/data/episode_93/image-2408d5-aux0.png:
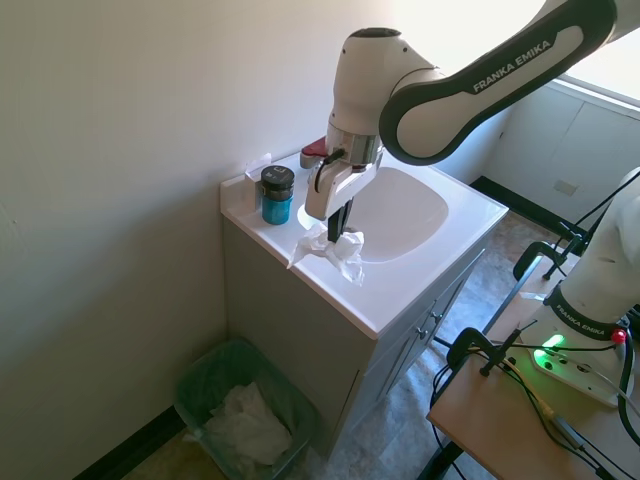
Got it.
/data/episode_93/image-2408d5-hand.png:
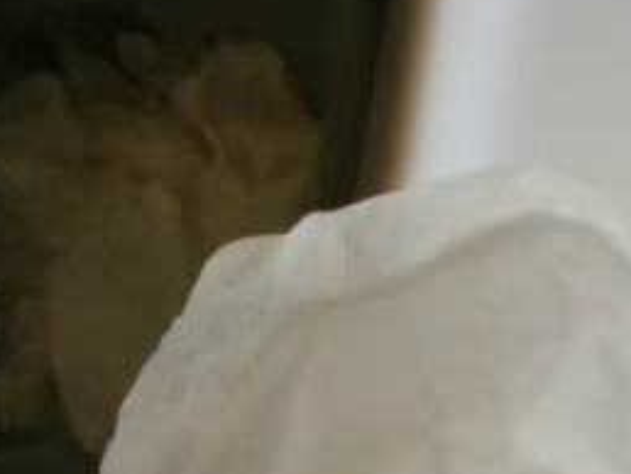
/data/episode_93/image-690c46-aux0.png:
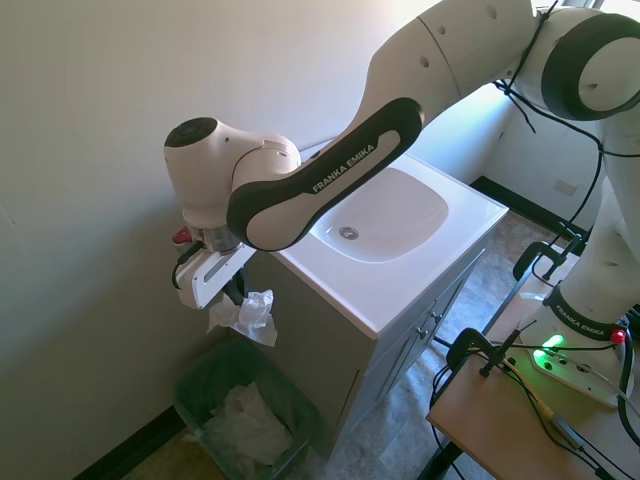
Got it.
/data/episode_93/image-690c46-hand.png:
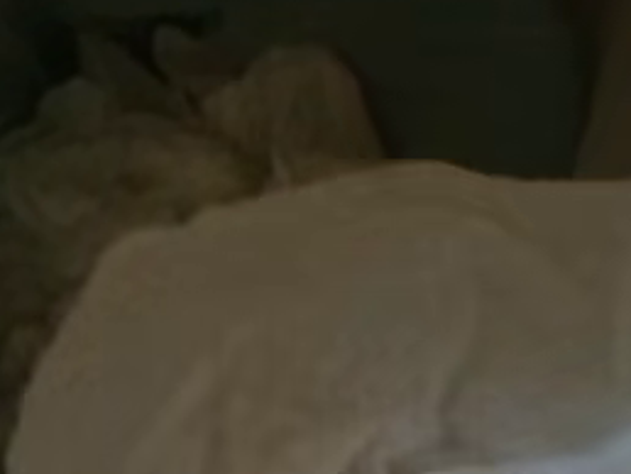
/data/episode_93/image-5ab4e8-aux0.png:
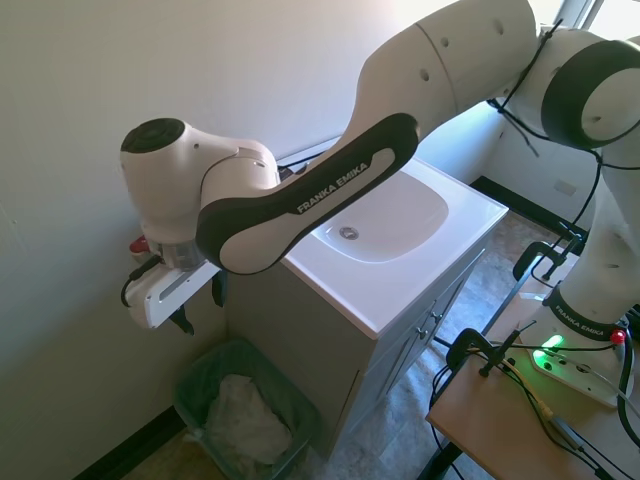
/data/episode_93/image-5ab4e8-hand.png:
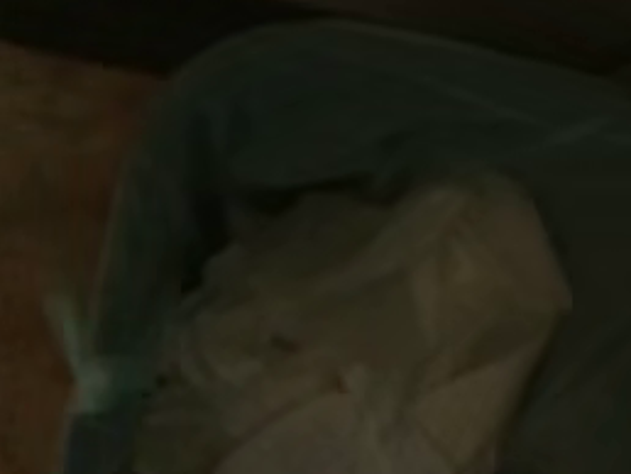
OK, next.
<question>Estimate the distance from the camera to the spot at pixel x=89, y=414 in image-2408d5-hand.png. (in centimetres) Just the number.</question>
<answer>89.0</answer>
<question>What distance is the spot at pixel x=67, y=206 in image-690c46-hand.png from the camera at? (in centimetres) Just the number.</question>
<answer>72.0</answer>
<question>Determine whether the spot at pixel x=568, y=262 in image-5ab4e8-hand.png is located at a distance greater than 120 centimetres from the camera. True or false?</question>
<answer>False</answer>
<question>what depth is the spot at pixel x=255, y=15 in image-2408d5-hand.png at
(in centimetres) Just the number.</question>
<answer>84.8</answer>
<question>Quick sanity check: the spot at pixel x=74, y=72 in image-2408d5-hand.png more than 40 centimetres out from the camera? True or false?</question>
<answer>True</answer>
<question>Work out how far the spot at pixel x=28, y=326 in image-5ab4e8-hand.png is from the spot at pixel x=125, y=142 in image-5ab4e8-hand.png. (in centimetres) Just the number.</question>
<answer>14.1</answer>
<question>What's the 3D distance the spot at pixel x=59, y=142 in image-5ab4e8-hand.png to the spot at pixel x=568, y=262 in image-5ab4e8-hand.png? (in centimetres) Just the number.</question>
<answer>38.0</answer>
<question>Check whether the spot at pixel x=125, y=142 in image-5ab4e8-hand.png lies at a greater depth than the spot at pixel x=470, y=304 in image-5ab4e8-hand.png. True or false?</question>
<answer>True</answer>
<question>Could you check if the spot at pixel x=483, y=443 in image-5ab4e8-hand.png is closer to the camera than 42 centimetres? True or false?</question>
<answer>False</answer>
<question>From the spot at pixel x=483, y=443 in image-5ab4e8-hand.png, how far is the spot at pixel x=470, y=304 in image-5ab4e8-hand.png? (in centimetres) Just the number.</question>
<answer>8.2</answer>
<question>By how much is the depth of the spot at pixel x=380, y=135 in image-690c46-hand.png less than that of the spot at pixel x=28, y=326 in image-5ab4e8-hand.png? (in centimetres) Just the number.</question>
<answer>19.1</answer>
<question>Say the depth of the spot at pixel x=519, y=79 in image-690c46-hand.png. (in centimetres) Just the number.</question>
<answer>60.5</answer>
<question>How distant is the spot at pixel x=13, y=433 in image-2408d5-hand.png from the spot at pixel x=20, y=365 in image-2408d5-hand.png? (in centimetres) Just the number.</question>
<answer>4.5</answer>
